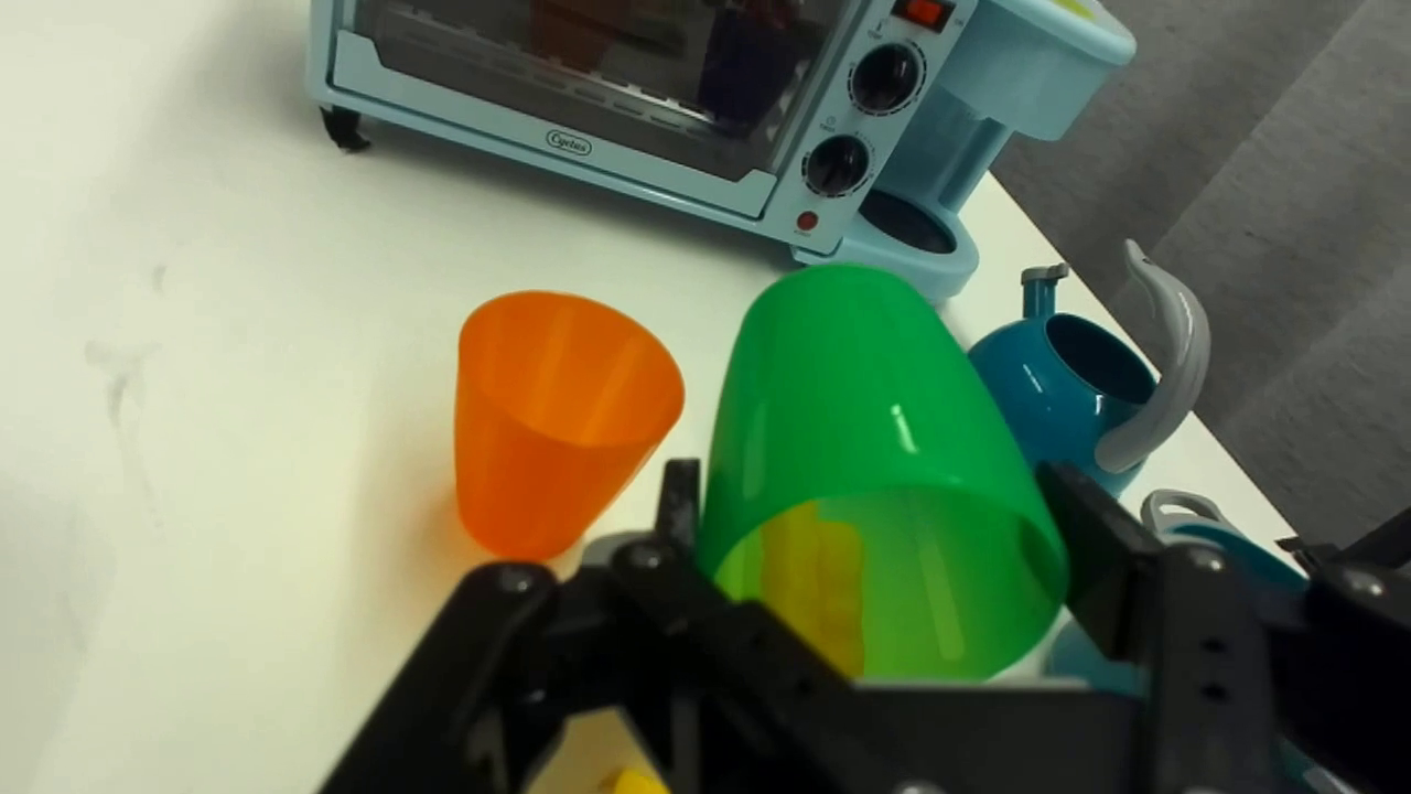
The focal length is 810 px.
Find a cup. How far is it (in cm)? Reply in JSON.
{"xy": [570, 389], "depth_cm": 30.4}
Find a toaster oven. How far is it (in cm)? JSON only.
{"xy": [806, 119], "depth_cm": 45.1}
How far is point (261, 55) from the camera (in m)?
0.47
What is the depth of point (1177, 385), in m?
0.39
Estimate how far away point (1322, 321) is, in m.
0.75
